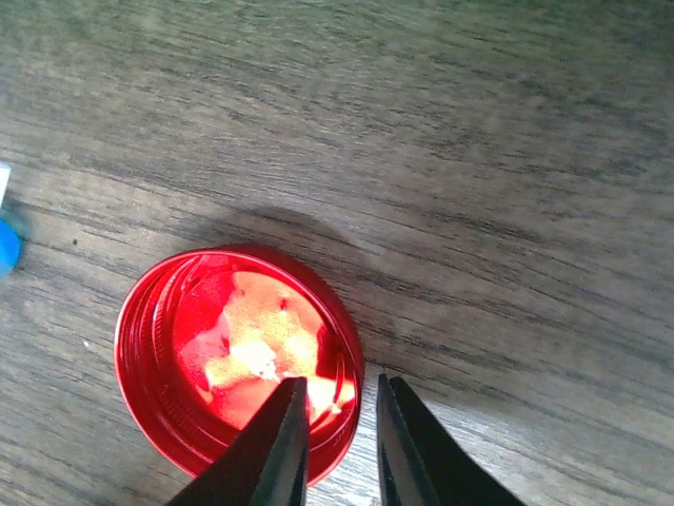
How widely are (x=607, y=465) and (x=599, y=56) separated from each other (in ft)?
0.289

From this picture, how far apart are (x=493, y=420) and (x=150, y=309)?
8.9cm

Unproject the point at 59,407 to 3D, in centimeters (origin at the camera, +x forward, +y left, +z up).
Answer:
(13.4, 9.1, -5.1)

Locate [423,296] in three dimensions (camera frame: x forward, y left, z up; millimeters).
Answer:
(95, -21, -10)

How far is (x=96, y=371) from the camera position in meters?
0.126

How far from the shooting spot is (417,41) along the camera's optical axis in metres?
0.084

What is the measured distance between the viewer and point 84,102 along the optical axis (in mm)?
107

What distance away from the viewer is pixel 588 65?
0.078m

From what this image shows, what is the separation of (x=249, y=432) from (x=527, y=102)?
8.1 cm

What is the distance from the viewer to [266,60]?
0.305 feet

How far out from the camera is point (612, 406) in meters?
0.090

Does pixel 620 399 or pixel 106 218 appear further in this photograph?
pixel 106 218

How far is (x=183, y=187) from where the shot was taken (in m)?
0.105

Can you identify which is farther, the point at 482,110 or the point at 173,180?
the point at 173,180

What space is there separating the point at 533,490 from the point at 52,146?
15.4 cm

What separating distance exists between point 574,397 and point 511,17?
82 millimetres

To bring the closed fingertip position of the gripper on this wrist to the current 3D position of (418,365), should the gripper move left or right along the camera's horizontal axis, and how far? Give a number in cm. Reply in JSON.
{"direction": "right", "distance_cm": 1.9}

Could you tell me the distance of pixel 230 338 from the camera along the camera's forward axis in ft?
0.345

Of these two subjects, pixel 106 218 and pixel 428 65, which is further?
pixel 106 218

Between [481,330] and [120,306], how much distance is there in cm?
9.9

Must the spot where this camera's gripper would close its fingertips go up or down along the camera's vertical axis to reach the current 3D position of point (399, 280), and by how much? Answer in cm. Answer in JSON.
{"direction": "up", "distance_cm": 2.8}

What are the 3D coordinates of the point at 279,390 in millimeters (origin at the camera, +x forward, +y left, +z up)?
(83, 11, -28)

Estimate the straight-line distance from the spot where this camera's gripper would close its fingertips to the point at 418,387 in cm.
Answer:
2.0

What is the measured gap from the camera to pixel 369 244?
9.6 cm

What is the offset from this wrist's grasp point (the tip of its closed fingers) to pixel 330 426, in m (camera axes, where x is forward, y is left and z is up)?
(0.007, 0.003, -0.009)
